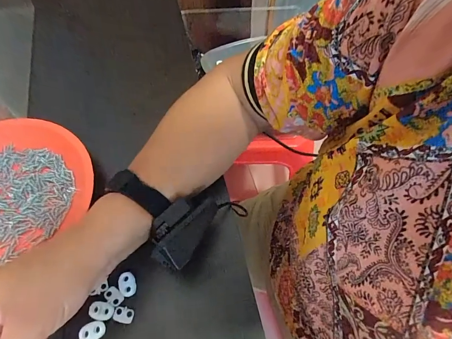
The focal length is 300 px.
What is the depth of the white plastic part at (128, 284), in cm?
28.8
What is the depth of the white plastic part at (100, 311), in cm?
27.8
